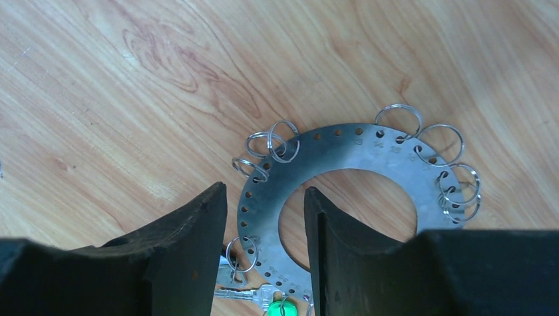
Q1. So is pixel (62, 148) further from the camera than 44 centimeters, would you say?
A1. No.

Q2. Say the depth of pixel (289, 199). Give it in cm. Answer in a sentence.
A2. The camera is separated from pixel (289, 199) by 18.0 centimeters.

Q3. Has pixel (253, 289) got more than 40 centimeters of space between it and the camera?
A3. No.

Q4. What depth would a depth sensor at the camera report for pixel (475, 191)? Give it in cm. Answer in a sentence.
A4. Looking through the camera, pixel (475, 191) is about 16.9 centimeters away.

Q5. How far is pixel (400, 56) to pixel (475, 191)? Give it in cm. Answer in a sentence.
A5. Pixel (400, 56) and pixel (475, 191) sit about 9.4 centimeters from each other.

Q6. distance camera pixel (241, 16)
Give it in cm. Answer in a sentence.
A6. From the viewpoint of this photo, pixel (241, 16) is 14.0 centimeters away.

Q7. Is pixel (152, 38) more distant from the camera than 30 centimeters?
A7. No.

